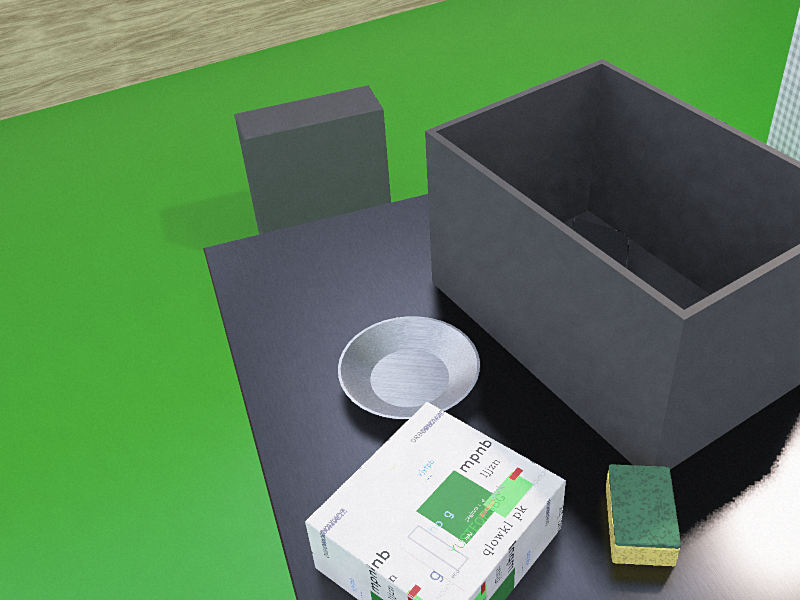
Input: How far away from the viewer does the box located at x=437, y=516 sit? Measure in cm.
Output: 79.2 cm
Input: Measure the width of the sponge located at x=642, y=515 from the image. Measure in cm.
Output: 6.1 cm
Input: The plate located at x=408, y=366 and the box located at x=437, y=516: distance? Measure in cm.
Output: 26.4 cm
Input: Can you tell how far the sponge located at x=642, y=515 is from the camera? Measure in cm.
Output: 82.8 cm
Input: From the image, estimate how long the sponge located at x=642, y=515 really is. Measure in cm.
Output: 9.2 cm
